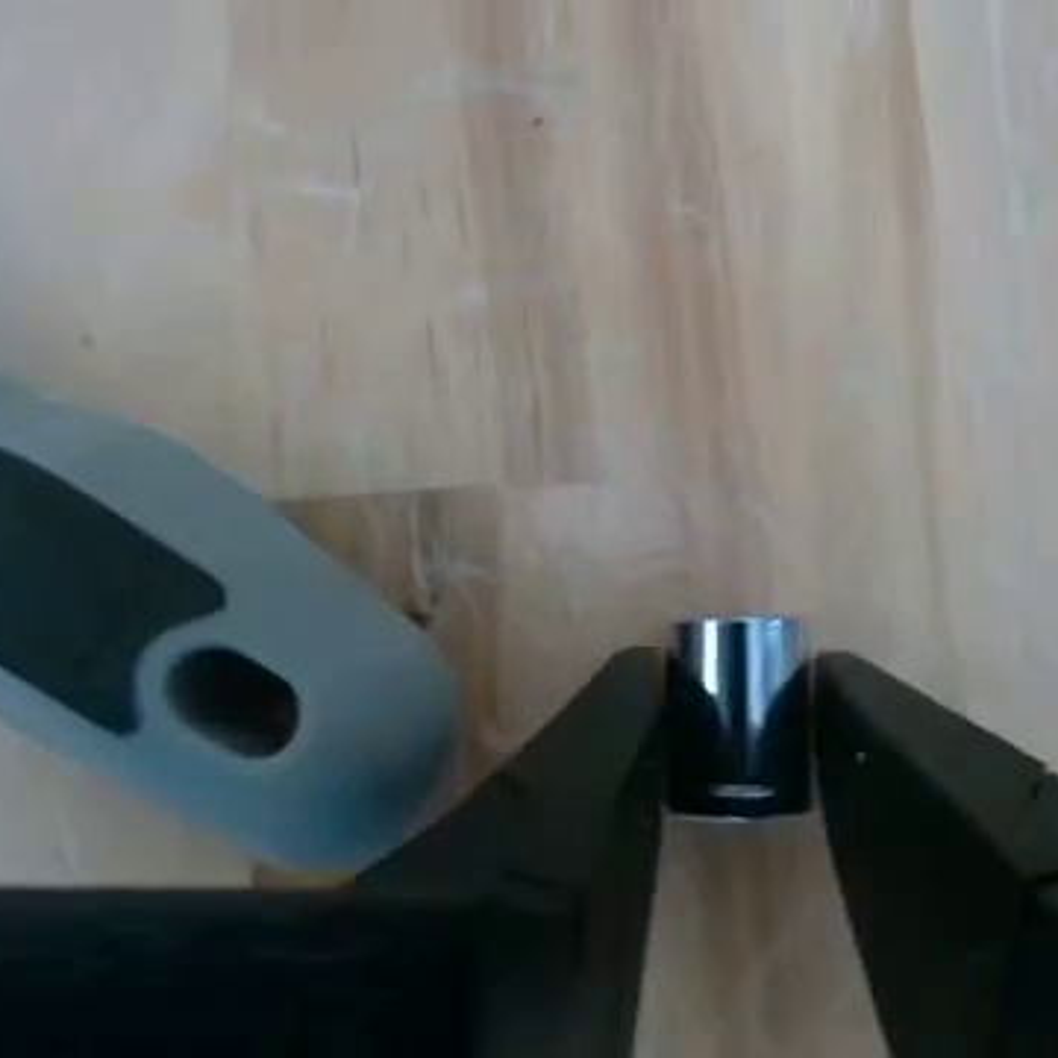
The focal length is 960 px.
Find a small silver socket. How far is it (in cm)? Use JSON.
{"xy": [739, 706], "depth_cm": 9.7}
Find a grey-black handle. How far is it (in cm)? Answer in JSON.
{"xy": [48, 615], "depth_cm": 7.8}
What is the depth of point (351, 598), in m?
0.09
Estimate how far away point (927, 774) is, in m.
0.07
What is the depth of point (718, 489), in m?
0.11
